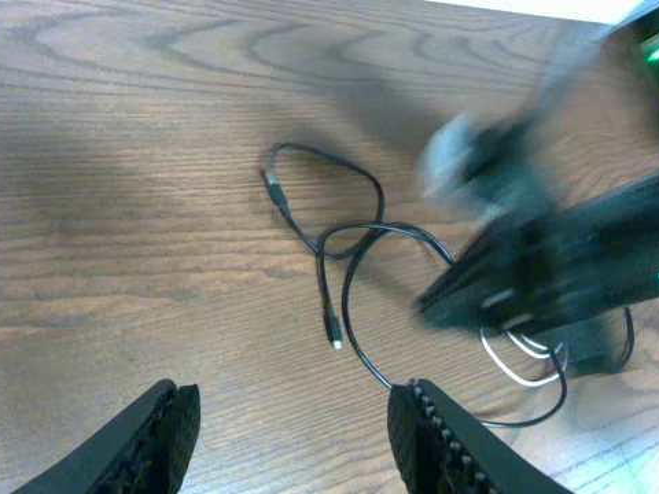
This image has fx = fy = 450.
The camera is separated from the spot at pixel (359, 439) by 14.2in.
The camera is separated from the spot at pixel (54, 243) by 12.1in.
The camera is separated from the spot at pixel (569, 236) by 8.9in.
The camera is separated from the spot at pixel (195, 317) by 13.2in.
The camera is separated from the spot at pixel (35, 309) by 11.3in.
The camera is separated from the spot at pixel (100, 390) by 11.4in.
